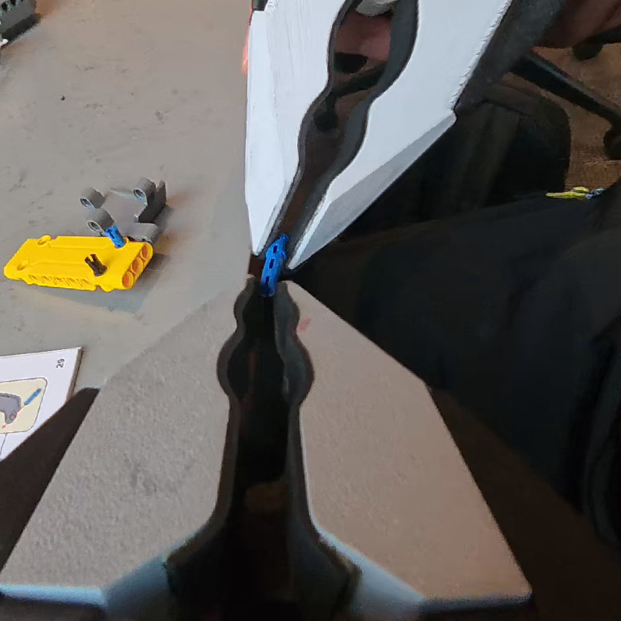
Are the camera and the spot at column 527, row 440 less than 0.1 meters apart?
No

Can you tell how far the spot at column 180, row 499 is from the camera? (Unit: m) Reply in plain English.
The picture puts the spot at column 180, row 499 at a depth of 0.073 meters.

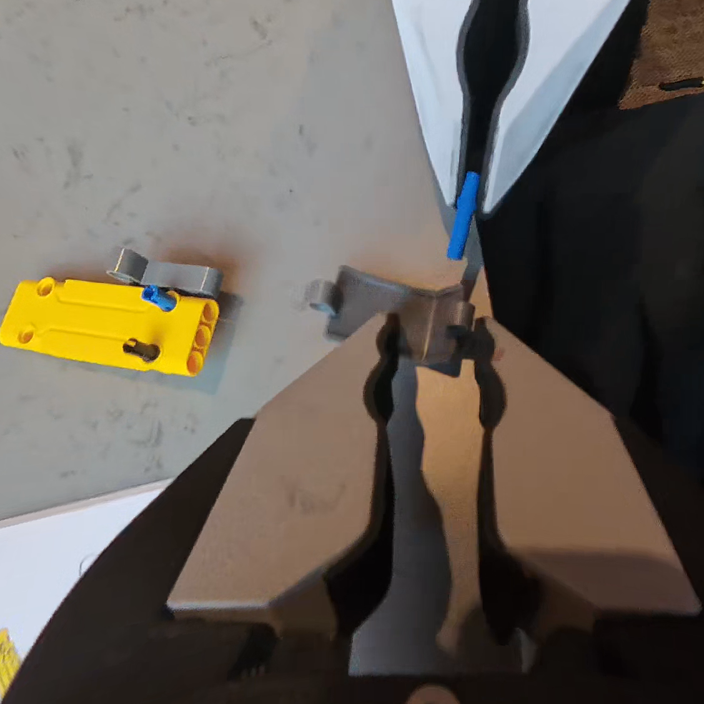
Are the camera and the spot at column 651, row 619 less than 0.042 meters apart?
No

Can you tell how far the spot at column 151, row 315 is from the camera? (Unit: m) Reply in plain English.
The picture puts the spot at column 151, row 315 at a depth of 0.165 meters.

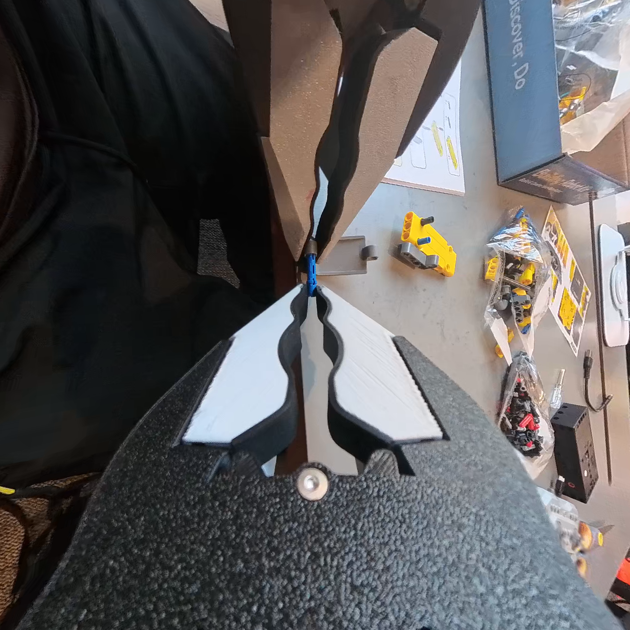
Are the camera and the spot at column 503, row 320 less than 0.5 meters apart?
Yes

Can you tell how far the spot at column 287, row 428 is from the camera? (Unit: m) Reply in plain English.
The picture puts the spot at column 287, row 428 at a depth of 0.071 meters.

